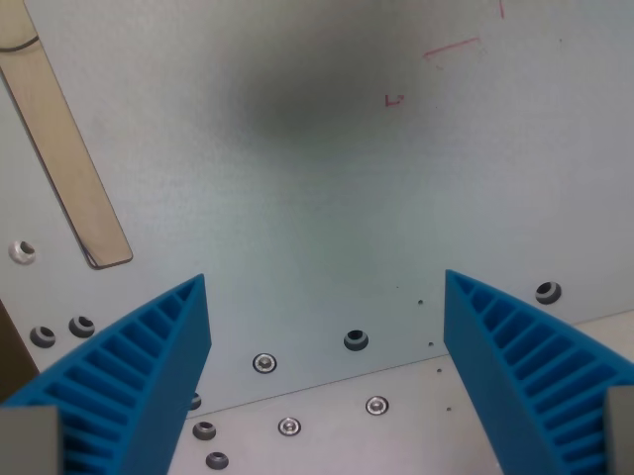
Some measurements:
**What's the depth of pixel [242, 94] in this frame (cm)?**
approx. 36.9 cm

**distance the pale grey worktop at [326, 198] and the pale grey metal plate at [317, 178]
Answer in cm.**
approx. 1.5 cm

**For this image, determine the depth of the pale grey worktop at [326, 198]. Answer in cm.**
approx. 39.8 cm

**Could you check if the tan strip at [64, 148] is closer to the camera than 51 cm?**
yes

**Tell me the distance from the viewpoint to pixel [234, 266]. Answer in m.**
approx. 0.418 m

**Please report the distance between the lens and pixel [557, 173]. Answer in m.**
approx. 0.394 m

